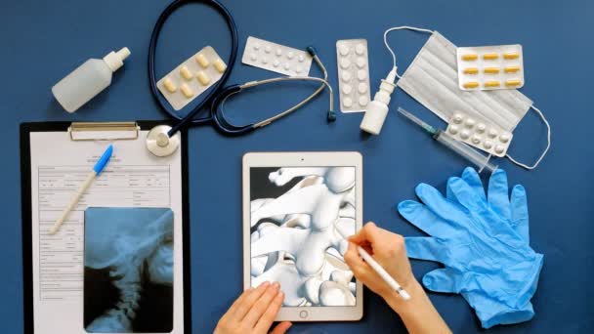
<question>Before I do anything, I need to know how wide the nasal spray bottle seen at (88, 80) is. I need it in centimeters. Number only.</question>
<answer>4.6</answer>
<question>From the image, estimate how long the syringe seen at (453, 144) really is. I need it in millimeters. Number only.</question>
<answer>162</answer>
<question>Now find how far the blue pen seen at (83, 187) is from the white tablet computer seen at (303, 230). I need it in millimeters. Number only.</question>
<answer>317</answer>
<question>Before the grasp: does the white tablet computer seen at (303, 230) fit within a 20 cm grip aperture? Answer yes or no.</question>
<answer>yes</answer>
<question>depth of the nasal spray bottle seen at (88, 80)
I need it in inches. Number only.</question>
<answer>41.9</answer>
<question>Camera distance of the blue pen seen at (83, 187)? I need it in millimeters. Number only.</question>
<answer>1082</answer>
